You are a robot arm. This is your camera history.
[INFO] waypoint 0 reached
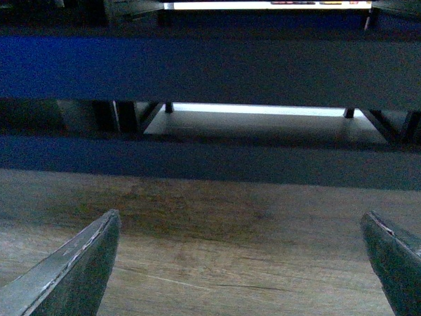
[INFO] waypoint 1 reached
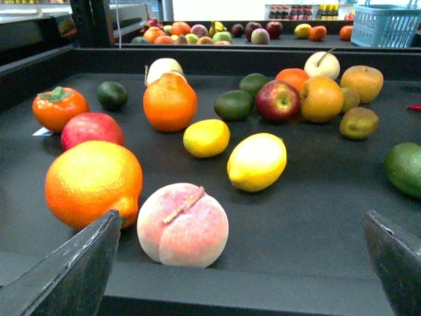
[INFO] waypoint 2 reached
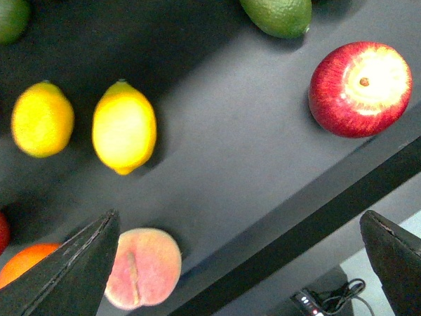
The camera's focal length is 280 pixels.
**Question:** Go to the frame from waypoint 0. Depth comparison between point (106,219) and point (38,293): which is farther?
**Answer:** It would be point (106,219).

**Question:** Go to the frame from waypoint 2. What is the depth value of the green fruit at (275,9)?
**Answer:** 0.26 metres, roughly.

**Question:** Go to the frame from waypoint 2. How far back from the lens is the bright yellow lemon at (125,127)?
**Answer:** Roughly 0.28 metres from the viewpoint.

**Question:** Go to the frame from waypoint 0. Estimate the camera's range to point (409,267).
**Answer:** The depth is 0.08 metres.

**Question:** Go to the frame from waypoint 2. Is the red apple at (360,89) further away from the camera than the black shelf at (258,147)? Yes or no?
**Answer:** no

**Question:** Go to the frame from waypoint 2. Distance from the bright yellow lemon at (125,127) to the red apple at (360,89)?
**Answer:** Around 0.21 metres, point to point.

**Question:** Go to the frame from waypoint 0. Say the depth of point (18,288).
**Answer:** Roughly 0.06 metres from the viewpoint.

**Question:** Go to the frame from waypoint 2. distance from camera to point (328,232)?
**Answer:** Roughly 0.24 metres.

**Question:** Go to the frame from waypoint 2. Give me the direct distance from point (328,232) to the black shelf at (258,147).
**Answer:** About 0.11 metres, straight-line.

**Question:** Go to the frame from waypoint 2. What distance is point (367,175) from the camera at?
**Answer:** I'd estimate 0.29 metres.

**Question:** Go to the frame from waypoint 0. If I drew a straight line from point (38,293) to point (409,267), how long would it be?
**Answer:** I'd say 0.10 metres.

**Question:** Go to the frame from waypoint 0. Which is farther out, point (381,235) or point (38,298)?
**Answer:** Point (381,235) is farther.

